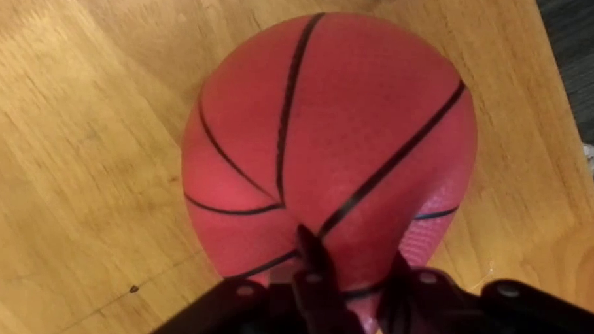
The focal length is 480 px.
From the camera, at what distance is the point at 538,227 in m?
0.342

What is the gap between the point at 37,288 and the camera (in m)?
0.292

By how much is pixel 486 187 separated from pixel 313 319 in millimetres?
255

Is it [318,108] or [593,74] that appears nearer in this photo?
[318,108]

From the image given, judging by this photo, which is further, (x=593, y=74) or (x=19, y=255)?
(x=593, y=74)

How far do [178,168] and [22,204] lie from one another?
96 millimetres

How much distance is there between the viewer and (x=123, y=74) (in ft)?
0.864

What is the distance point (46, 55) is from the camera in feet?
0.831

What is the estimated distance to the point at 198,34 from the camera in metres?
0.264

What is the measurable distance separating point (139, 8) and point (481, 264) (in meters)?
0.276

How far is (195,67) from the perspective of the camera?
270mm

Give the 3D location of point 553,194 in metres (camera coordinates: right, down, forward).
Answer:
(0.170, 0.019, 0.335)

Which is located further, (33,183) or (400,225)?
(33,183)

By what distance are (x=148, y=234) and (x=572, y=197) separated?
28.2 centimetres

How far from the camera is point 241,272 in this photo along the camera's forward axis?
0.545 feet

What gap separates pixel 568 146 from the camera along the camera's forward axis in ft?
1.070

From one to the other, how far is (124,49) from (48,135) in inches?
2.63

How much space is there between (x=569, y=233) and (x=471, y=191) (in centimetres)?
8.4

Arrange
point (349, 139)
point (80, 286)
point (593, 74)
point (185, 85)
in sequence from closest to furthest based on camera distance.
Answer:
point (349, 139), point (185, 85), point (80, 286), point (593, 74)

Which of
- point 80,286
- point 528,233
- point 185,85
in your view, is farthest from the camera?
point 528,233

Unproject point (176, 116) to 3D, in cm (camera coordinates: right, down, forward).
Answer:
(-7.0, -3.0, 27.5)

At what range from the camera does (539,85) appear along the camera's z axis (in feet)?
1.014

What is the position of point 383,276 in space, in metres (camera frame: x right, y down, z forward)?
(0.025, 0.032, 0.140)
